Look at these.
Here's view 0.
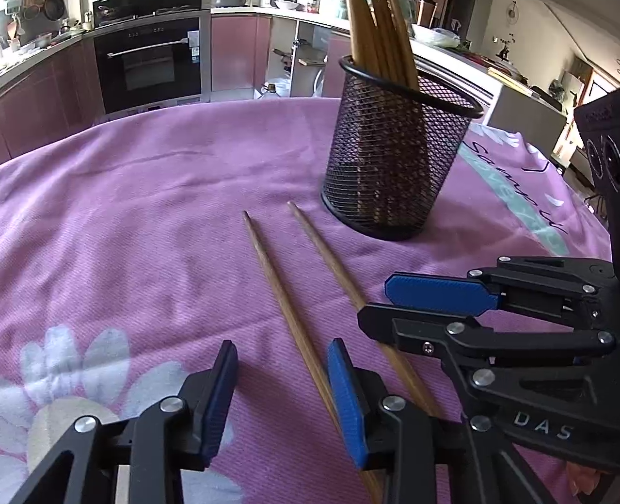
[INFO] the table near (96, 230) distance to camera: 15.2 cm
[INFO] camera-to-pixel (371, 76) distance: 12.3 cm
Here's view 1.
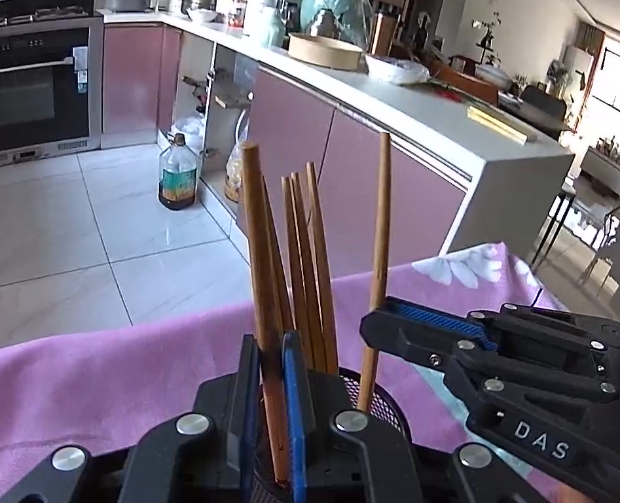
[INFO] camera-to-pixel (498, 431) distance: 11.7 cm
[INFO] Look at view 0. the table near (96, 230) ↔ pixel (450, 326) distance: 19.8 cm
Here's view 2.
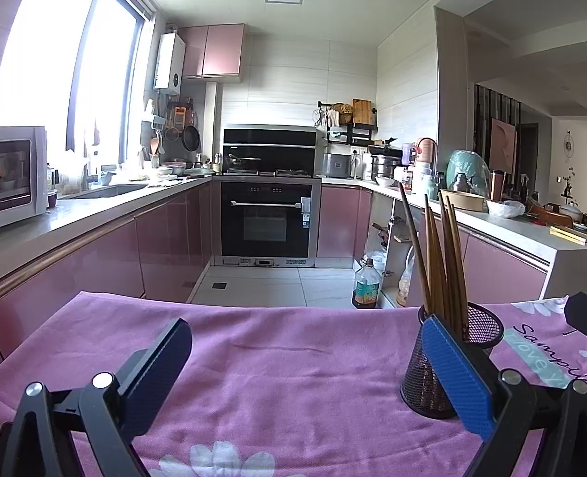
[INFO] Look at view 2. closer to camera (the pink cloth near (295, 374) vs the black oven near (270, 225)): the pink cloth
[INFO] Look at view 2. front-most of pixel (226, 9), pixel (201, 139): pixel (226, 9)
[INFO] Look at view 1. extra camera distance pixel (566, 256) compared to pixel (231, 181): 138.5 cm
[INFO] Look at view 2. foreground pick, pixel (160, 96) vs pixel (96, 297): pixel (96, 297)
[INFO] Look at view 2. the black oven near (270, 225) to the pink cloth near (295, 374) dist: 214.3 cm
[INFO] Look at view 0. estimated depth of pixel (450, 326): 9.9 cm
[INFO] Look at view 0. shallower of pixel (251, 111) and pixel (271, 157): pixel (271, 157)
